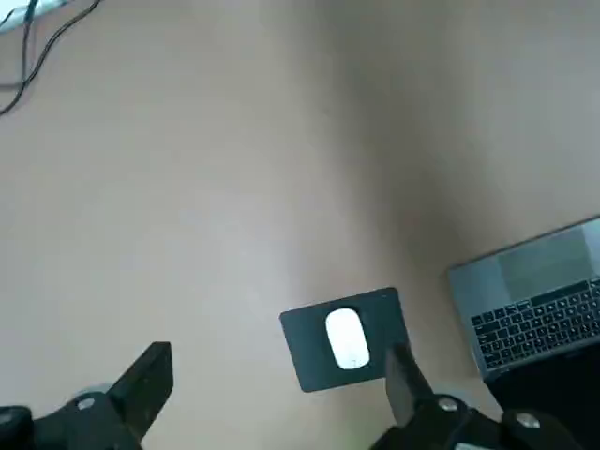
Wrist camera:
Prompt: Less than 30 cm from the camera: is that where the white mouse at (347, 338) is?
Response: no

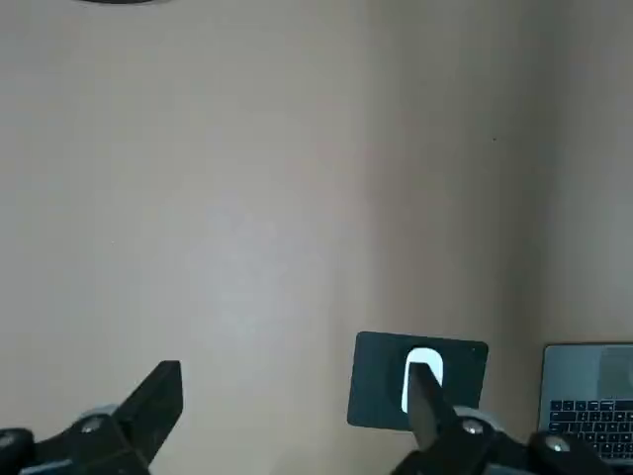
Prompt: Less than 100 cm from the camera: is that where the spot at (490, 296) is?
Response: yes

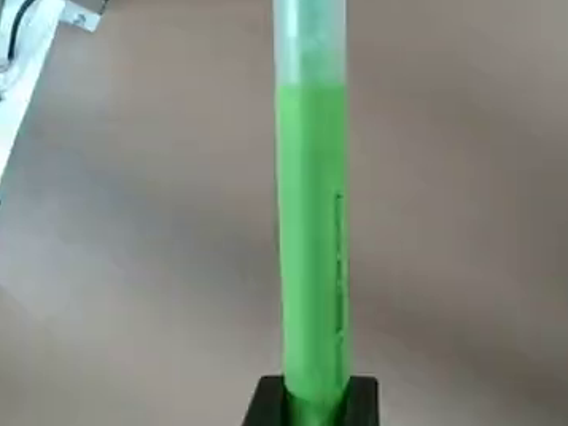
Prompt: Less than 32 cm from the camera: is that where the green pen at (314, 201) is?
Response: yes

